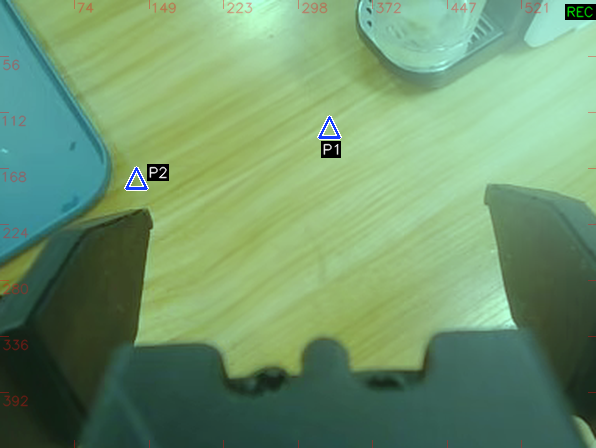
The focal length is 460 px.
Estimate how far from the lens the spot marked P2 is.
~12.3 inches
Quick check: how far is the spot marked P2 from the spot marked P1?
~5.2 inches
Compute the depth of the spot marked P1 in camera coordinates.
~12.5 inches
